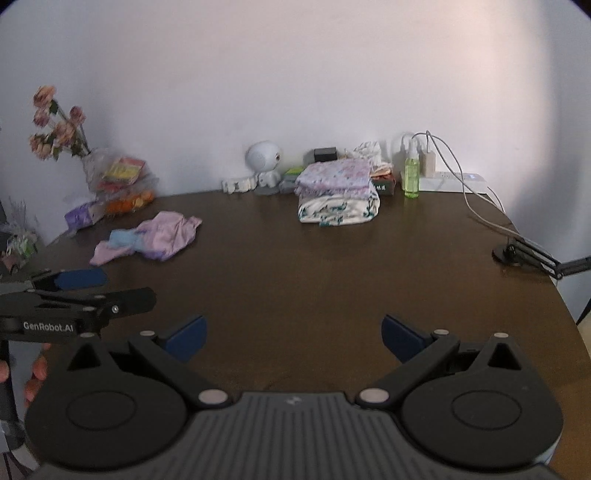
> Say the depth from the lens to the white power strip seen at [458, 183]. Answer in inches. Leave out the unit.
22.2
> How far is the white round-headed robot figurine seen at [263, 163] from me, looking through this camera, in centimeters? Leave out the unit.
67.5
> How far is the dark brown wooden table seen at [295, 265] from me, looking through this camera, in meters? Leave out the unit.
0.418
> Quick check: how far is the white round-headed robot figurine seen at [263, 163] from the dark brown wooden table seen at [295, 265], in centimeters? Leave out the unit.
36.3
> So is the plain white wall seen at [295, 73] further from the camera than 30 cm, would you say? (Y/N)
Y
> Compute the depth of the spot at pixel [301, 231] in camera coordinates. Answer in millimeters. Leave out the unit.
507
